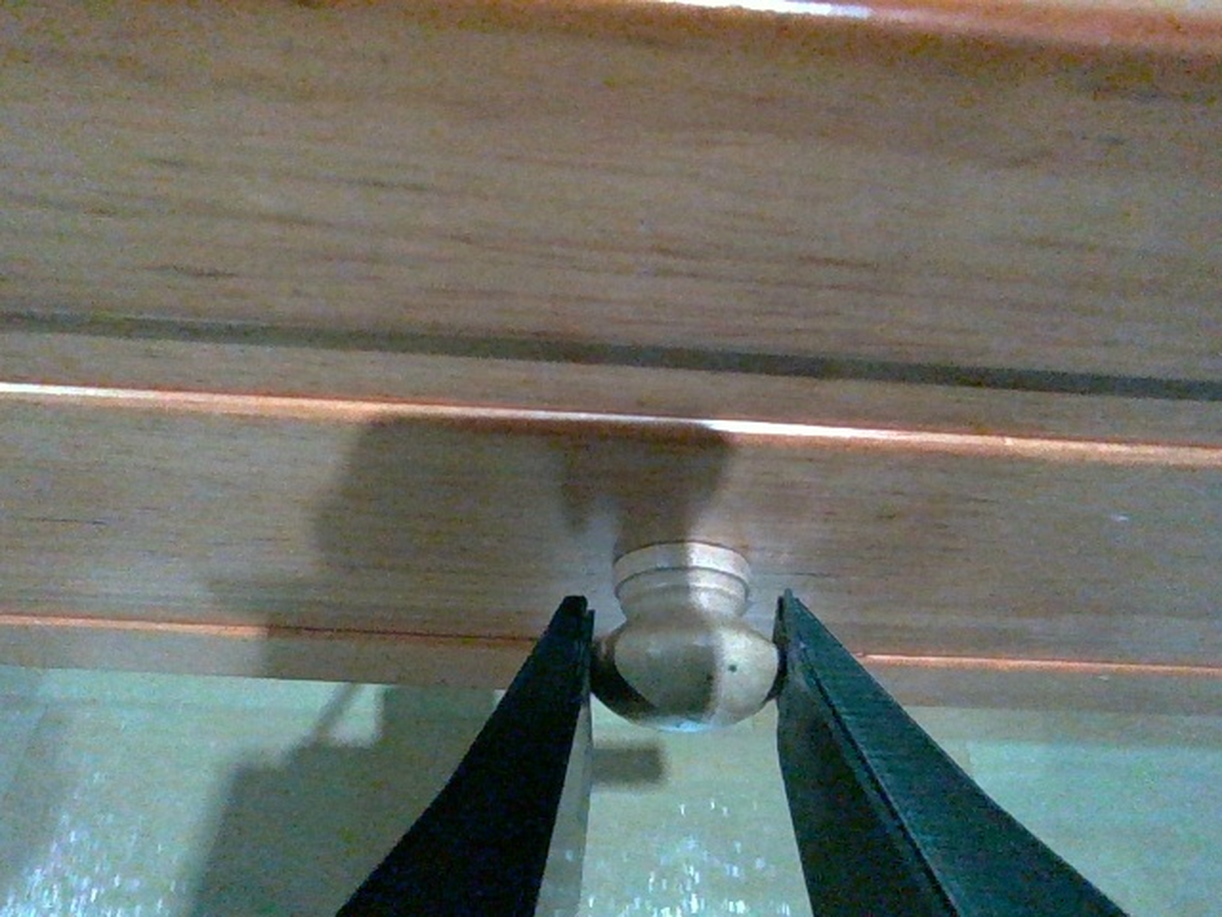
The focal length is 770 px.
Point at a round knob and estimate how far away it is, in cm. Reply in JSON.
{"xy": [684, 665], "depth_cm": 8.6}
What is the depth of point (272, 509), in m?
0.091
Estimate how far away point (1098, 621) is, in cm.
12.1
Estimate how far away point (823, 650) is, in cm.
8.4
